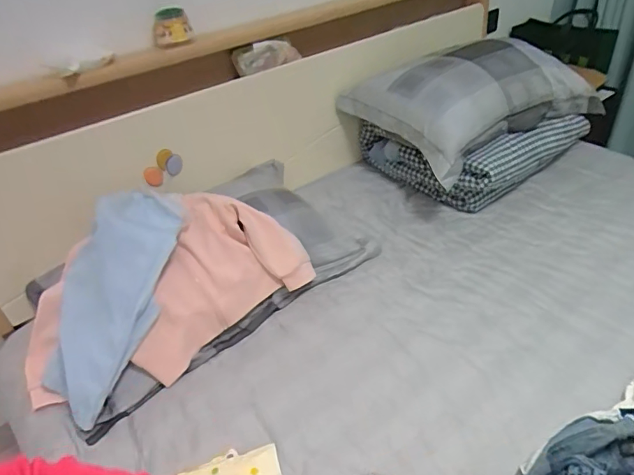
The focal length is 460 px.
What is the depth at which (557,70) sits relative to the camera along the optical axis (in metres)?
1.467

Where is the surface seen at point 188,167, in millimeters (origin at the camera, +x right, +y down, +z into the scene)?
(-364, -200, 1320)

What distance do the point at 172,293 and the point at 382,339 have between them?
17.91 inches

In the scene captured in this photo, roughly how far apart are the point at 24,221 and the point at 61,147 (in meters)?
0.184

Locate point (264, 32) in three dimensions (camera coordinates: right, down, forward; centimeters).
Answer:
(-15.3, -60.5, 136.9)

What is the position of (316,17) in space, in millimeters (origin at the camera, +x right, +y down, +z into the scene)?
(-1, -676, 1429)

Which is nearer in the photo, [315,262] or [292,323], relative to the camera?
[292,323]

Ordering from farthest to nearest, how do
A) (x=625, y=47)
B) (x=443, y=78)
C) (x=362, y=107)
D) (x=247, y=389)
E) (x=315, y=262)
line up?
1. (x=625, y=47)
2. (x=362, y=107)
3. (x=443, y=78)
4. (x=315, y=262)
5. (x=247, y=389)

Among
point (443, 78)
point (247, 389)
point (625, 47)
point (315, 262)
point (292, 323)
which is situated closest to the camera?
point (247, 389)

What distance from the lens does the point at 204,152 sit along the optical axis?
1.308 metres

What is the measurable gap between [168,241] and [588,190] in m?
1.175

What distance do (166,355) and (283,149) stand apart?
76.1cm

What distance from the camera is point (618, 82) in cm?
224.8

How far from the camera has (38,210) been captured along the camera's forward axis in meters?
1.037

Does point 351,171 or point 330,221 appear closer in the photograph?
point 330,221

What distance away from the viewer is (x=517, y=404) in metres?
0.871

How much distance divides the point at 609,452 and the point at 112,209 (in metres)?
1.032

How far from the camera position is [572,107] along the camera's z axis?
1517mm

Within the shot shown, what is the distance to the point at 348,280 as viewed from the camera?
1.148 metres

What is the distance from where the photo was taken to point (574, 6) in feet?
7.583

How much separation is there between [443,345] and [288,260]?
38.7 centimetres

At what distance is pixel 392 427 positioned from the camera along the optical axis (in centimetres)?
81.7

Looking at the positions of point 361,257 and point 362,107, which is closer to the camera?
point 361,257
